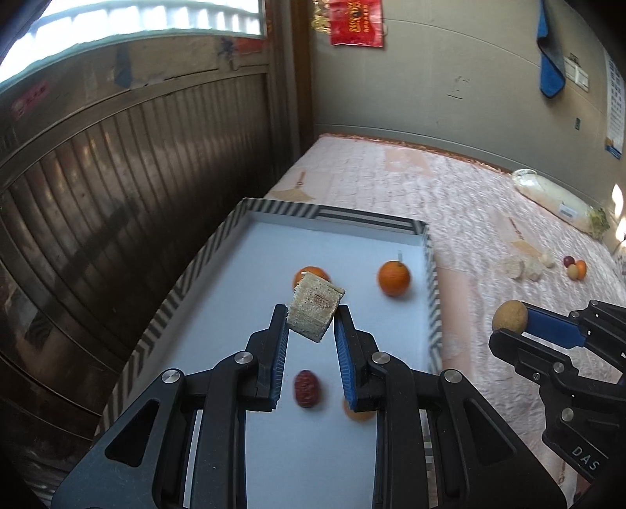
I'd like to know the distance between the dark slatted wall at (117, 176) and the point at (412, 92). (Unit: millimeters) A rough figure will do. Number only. 784
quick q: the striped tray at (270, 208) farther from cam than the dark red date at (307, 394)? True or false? True.
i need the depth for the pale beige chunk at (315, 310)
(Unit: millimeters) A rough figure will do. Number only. 106
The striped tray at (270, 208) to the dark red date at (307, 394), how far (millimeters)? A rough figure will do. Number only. 215
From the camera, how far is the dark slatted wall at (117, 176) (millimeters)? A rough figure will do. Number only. 210
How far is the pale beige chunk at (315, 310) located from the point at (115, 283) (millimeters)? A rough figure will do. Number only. 278
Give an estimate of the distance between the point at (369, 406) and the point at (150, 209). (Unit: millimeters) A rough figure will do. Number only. 339
